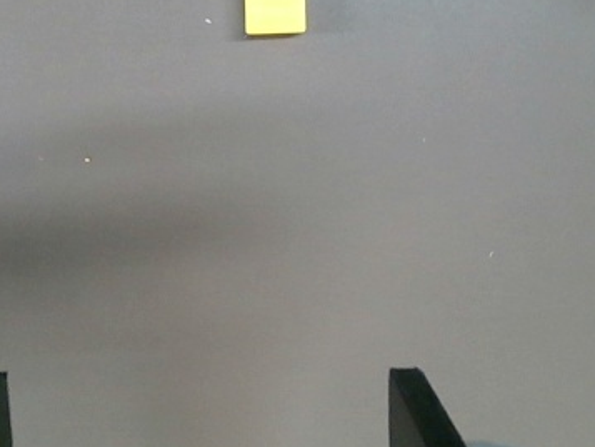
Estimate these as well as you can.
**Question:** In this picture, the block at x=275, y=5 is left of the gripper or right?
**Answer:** Right for the block at x=275, y=5.

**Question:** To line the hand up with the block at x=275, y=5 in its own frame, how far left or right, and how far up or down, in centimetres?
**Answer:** The gripper should go 4.2 centimetres right and 13.3 centimetres up.

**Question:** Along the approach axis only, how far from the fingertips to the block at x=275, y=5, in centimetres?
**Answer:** The block at x=275, y=5 is 39.2 centimetres ahead.

